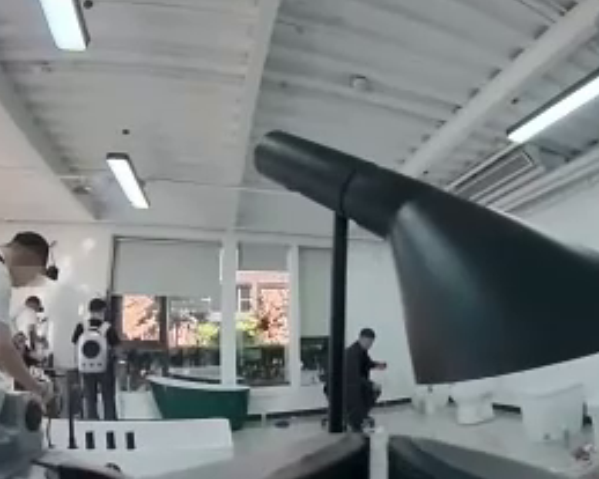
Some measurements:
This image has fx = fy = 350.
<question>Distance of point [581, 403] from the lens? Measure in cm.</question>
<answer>About 240 cm.</answer>
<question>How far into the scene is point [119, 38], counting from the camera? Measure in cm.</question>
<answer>Somewhere near 216 cm.</answer>
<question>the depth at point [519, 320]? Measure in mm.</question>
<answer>112 mm.</answer>
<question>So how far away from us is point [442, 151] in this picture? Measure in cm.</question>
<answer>Its depth is about 308 cm.</answer>
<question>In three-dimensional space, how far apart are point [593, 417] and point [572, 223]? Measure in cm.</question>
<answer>Around 203 cm.</answer>
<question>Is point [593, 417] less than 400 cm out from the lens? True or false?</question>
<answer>True</answer>
